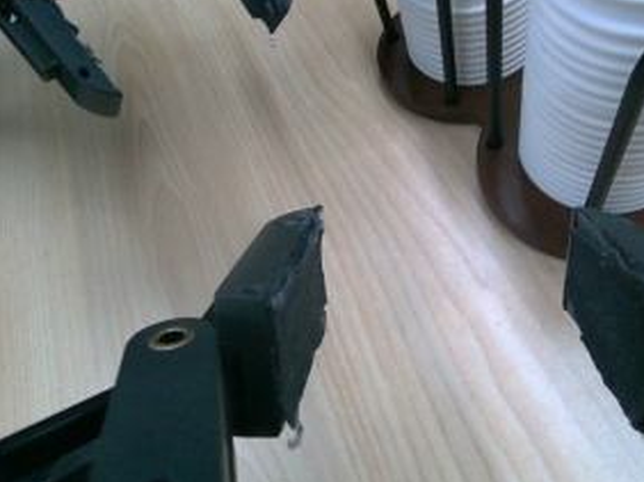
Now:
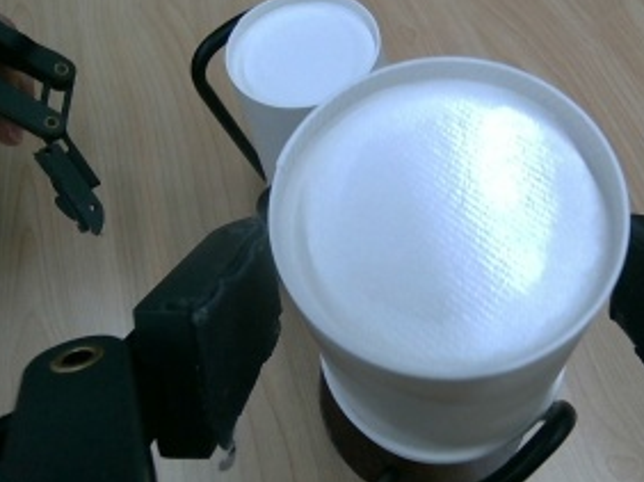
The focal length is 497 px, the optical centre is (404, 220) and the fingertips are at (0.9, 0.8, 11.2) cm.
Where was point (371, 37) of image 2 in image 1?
out of view
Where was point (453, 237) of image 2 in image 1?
out of view
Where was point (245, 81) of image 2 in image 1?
out of view
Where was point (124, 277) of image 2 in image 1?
[248, 141]
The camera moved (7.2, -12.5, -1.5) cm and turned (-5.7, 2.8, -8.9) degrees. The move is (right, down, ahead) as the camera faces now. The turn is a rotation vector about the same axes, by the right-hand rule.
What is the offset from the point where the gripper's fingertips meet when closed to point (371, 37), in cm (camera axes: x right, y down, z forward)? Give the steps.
In image 1: out of view, so can't triangulate
Depth ≈ 17.7 cm
Right of the camera = (x − centre x) × depth ÷ focal length = (371 − 404) × 17.7 ÷ 497 = -1.2 cm
Down from the camera = (y − centre y) × depth ÷ focal length = (37 − 220) × 17.7 ÷ 497 = -6.5 cm
Offset = (right, down, depth) − fingertips = (-1.2, -6.5, 17.7) − (0.9, 0.8, 11.2) = (-2.1, -7.3, 6.5) cm
Between the fingers? no
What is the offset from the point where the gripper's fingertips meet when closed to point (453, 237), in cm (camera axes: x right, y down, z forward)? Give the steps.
In image 1: out of view, so can't triangulate
Depth ≈ 8.5 cm
Right of the camera = (x − centre x) × depth ÷ focal length = (453 − 404) × 8.5 ÷ 497 = 0.8 cm
Down from the camera = (y − centre y) × depth ÷ focal length = (237 − 220) × 8.5 ÷ 497 = 0.3 cm
Offset = (right, down, depth) − fingertips = (0.8, 0.3, 8.5) − (0.9, 0.8, 11.2) = (-0.1, -0.5, -2.7) cm
Between the fingers? maybe
